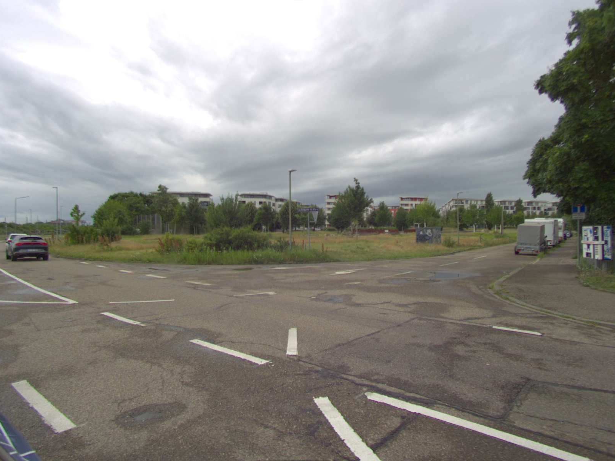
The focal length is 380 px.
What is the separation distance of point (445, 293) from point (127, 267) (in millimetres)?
15614

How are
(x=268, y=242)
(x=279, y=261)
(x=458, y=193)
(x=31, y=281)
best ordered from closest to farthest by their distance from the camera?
1. (x=31, y=281)
2. (x=279, y=261)
3. (x=268, y=242)
4. (x=458, y=193)

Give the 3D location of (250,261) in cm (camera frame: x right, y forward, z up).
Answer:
(-313, 2094, -162)

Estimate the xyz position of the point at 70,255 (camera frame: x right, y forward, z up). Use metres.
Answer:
(-15.95, 25.56, -1.63)

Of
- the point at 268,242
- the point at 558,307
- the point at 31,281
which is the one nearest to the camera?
the point at 558,307

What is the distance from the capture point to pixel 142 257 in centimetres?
2209

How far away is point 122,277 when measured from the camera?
46.5 feet

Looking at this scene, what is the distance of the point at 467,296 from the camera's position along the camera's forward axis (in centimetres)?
938

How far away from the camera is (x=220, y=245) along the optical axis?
75.8ft

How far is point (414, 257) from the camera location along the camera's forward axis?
24703 millimetres

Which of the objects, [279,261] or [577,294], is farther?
[279,261]

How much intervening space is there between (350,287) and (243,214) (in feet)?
53.7

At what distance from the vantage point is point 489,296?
9.36m

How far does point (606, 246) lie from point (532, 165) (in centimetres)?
369

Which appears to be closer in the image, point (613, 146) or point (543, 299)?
point (543, 299)

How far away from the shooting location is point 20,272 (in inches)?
624

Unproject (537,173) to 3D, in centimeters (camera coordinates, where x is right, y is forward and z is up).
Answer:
(842, 1424, 203)

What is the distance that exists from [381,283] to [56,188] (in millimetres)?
60224

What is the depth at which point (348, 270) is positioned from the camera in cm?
1590

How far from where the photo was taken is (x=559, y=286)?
32.0 ft

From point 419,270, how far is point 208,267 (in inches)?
384

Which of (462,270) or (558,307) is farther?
(462,270)

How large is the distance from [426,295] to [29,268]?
1836 cm
